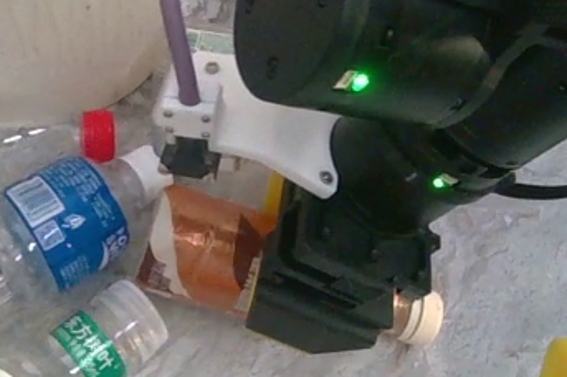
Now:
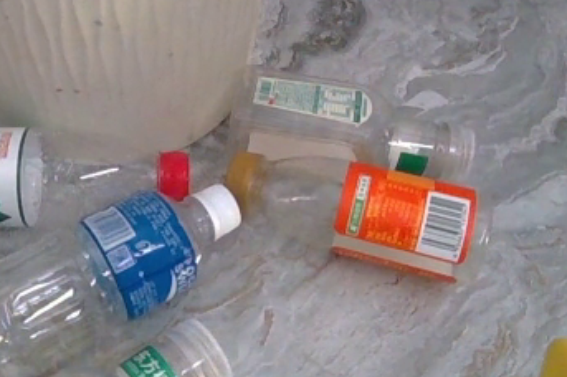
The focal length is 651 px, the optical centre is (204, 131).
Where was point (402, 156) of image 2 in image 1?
hidden
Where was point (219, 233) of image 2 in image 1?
[149, 195]
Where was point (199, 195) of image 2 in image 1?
[127, 158]
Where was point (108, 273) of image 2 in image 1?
[34, 247]
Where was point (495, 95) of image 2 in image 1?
hidden
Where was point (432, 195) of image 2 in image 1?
hidden
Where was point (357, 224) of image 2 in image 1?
hidden
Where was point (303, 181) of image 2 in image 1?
hidden
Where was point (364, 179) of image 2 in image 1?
hidden
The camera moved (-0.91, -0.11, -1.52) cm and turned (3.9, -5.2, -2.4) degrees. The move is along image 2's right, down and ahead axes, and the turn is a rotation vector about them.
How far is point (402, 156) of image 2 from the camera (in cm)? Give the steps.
Match in image 1: hidden, so can't triangulate
Depth ≈ 43.1 cm
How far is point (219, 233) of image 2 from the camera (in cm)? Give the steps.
Match in image 1: (149, 195)
Lens distortion: small
With the camera's turn undone = (149, 195) rotated by (-3.9, 5.2, 2.4) degrees = (204, 239)
Shift in x = 204 - 219 = -15 px
Pixels from centre = 204 - 204 = 0 px
Depth = (focal length · move right - pixels from centre · move ahead) / shift = (651 · (-0.91) - 0 · (-1.52)) / (-15) = (-592.41 - 0) / (-15) = -592.41 / (-15) = 39.5 cm
